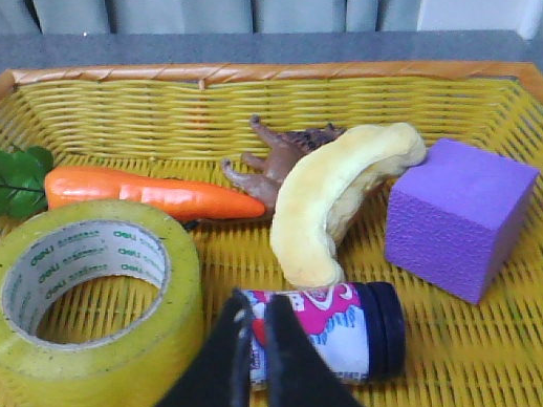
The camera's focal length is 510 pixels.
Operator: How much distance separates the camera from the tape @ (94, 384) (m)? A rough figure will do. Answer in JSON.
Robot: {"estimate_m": 0.23}
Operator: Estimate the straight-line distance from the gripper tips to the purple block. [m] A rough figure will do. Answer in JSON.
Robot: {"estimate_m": 0.19}
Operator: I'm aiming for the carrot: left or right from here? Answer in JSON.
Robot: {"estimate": "left"}
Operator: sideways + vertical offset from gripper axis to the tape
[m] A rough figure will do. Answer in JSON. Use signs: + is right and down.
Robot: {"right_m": -0.07, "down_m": 0.09}
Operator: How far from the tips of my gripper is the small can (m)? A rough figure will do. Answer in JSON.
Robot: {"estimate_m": 0.13}
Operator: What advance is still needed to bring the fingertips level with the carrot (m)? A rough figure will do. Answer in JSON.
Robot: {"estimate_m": 0.21}
